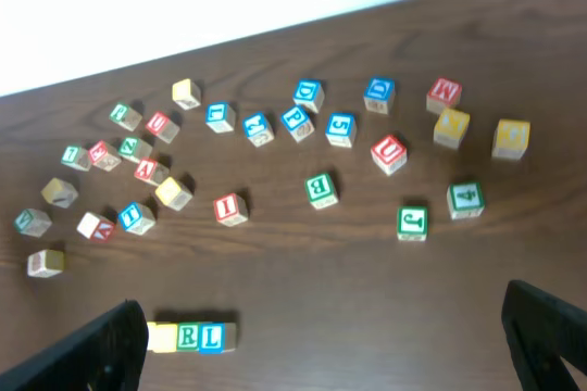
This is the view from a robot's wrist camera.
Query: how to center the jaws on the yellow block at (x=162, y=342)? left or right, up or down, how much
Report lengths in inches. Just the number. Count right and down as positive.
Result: [-6.9, 10.0]
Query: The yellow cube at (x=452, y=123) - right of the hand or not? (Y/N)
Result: Y
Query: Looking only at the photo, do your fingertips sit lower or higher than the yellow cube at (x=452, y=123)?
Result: lower
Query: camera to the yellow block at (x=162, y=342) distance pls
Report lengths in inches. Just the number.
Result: 16.0
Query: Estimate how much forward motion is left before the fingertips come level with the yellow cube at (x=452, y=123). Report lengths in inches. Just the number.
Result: 12.7
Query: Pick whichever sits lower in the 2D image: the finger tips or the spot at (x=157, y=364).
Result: the spot at (x=157, y=364)
